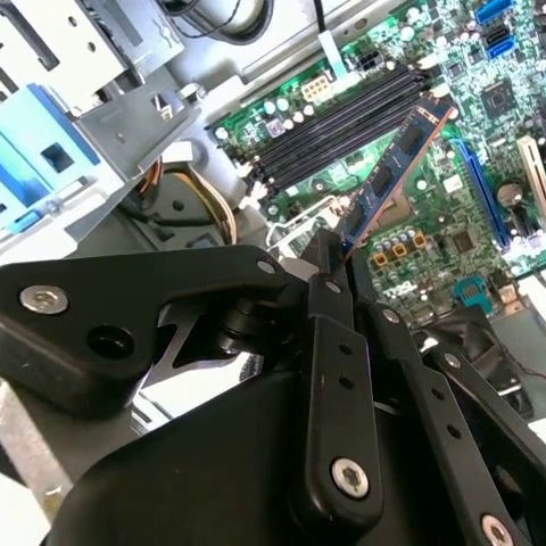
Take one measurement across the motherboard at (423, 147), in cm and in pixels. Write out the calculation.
Physical span ≈ 25.2 cm
Edge pixels: (367, 31), (503, 312)
Span in the image = √((503 - 367)² + (312 - 31)²) = 312 px
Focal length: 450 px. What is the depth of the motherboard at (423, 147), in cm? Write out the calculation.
Distance from the camera = focal length × physical span / span in the image = 450 × 25.2 / 312 = 36.3 cm
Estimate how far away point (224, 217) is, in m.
0.371
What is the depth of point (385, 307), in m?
0.127
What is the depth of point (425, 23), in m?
0.302
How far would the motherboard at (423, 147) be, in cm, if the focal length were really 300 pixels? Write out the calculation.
Distance from the camera = focal length × physical span / span in the image = 300 × 25.2 / 312 = 24.2 cm
